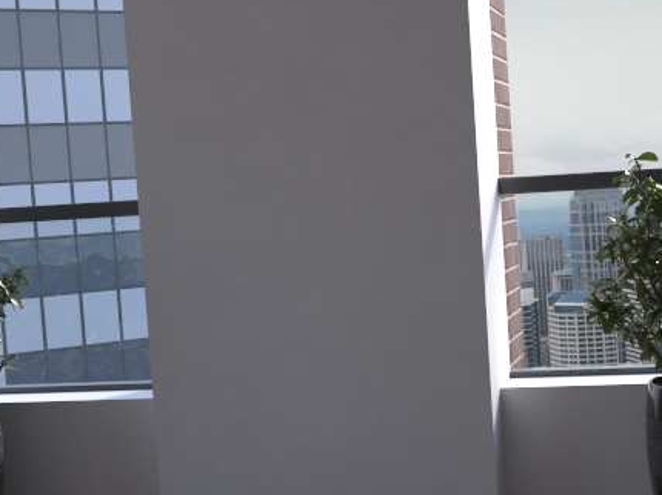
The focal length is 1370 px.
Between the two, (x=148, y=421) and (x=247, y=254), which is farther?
(x=148, y=421)

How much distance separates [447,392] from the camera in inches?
149

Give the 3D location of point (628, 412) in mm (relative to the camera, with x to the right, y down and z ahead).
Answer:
(842, 468, 3796)

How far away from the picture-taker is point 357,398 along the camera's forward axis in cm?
386

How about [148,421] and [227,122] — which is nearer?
[227,122]

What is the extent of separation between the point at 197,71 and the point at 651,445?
1.64 metres

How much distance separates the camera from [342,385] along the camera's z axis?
3.87m

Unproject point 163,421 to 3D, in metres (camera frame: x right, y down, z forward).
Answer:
(-0.48, 0.51, 4.03)

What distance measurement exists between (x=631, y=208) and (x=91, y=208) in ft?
5.57

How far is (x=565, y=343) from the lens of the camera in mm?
4031

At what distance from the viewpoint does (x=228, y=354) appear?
3961 millimetres

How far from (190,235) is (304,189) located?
367mm

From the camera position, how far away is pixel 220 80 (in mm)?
3917

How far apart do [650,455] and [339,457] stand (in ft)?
2.97

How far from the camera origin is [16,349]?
4536mm

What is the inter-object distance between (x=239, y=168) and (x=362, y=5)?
577 millimetres

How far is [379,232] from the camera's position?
12.5 feet

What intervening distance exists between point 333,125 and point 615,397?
110 cm

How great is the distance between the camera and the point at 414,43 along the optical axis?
375cm

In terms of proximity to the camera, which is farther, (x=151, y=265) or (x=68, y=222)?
(x=68, y=222)

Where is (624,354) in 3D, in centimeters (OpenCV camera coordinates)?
(87, 32, 398)
